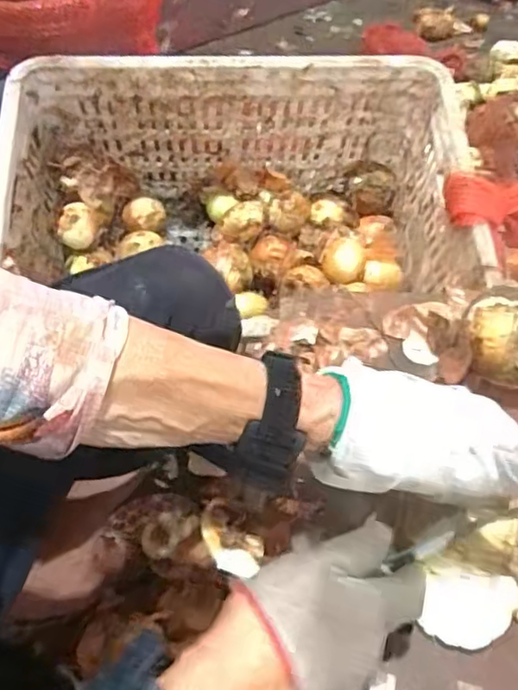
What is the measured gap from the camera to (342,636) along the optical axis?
31.6 centimetres

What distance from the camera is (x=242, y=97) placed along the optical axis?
746 millimetres

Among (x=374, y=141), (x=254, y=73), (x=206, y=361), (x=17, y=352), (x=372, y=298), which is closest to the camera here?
(x=17, y=352)

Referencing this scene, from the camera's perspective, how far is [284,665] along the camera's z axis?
1.009ft

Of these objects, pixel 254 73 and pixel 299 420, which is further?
pixel 254 73

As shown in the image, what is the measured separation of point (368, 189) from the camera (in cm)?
85.5

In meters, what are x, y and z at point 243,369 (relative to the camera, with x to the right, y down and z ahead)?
(-0.009, 0.012, 0.335)

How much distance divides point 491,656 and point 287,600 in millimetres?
172

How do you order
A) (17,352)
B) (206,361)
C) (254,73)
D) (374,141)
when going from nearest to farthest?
(17,352) < (206,361) < (254,73) < (374,141)

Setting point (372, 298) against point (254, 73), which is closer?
point (372, 298)

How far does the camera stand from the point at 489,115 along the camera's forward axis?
1.027 meters

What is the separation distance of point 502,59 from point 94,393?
1.336m

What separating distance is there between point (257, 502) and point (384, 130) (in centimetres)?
59.4

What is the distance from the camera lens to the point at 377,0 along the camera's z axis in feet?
5.206

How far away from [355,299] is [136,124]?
1.398ft

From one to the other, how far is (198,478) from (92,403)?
48.5 cm

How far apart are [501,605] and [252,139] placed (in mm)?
638

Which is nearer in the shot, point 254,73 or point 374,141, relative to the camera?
point 254,73

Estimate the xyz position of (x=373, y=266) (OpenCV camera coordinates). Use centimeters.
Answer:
(15.7, -11.1, 83.7)

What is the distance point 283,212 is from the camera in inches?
33.88

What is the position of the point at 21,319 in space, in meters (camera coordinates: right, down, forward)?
(-0.117, -0.013, 0.293)

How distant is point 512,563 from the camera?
36.6 cm

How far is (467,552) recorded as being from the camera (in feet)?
1.215
